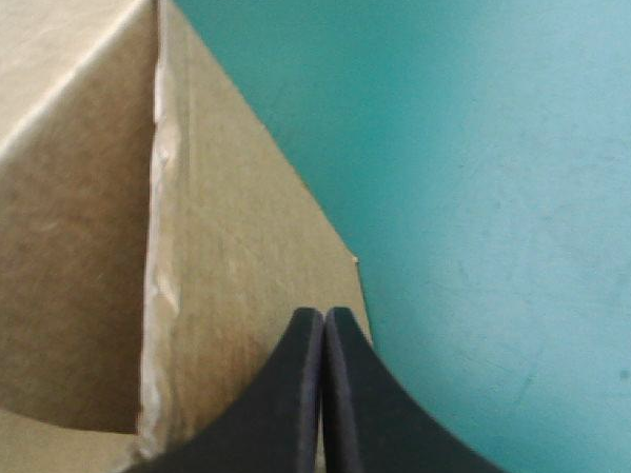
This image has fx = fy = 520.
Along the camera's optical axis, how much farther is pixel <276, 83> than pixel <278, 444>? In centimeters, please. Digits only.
25.8
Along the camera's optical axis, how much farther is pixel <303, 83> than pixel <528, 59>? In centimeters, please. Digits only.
4.6
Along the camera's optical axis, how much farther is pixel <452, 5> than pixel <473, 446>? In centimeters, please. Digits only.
6.9
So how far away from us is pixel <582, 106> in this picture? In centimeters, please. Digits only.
25.9
